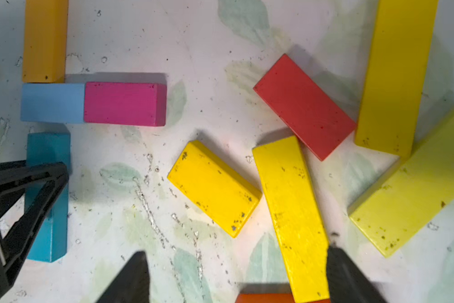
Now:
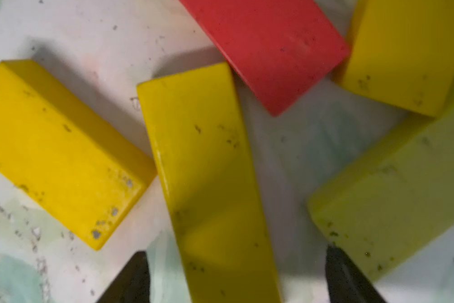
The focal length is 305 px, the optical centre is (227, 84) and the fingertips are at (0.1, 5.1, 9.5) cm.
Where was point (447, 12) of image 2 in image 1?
[402, 104]
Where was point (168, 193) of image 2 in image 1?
[269, 204]
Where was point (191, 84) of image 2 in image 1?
[278, 146]
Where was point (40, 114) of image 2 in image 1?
[206, 165]
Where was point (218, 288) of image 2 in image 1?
[300, 259]
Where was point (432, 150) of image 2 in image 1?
[410, 175]
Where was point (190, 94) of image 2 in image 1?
[278, 152]
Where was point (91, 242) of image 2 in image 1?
[231, 233]
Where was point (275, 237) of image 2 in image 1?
[328, 228]
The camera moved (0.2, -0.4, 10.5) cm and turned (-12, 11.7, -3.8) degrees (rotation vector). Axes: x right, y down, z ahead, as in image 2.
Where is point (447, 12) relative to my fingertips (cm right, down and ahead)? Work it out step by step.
In image 1: (402, 104)
Lens distortion: small
Corrected for the turn = (402, 104) rotated by (12, -11.7, 3.8) degrees = (328, 49)
Parallax in x = 328 - 447 = -119 px
Pixels from centre = 328 - 227 = 101 px
Depth = (focal length · move right - pixels from centre · move ahead) / parallax = (305 · 0.2 - 101 · 10.5) / (-119) = (61 - 1060.5) / (-119) = -999.5 / (-119) = 8.4 cm
Right of the camera = (x - centre x) · depth / focal length = (447 - 227) · 8.4 / 305 = 6.1 cm
Down from the camera = (y - centre y) · depth / focal length = (12 - 84) · 8.4 / 305 = -2.0 cm
From the fingertips = (right, down, depth) - fingertips = (6.1, -2.0, 8.4) - (0.1, 5.1, 9.5) = (6.0, -7.1, -1.1) cm
Is that point where the fingertips would close? no
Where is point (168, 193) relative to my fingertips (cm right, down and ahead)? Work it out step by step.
In image 1: (269, 204)
Lens distortion: small, but non-square pixels can throw off triangulation
Depth by eye ≈ 9.7 cm
Right of the camera ≈ -1.9 cm
Down from the camera ≈ 3.2 cm
From the fingertips = (right, down, depth) - fingertips = (-1.9, 3.2, 9.7) - (0.1, 5.1, 9.5) = (-2.0, -1.9, 0.2) cm
Is that point where the fingertips would close? maybe
